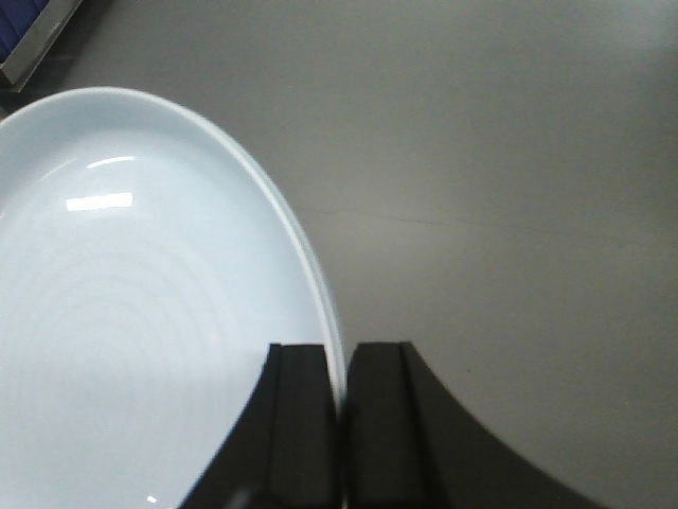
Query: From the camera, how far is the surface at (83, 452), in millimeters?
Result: Looks like 154mm.
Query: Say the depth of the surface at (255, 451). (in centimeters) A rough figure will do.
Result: I'd estimate 8cm.
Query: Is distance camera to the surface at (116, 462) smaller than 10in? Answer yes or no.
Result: Yes
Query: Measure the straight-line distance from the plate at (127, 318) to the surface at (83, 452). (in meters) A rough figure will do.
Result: Around 0.04m.
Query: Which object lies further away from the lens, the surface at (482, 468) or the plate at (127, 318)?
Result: The plate at (127, 318) lies farther out.
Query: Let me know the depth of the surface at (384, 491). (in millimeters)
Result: About 77mm.
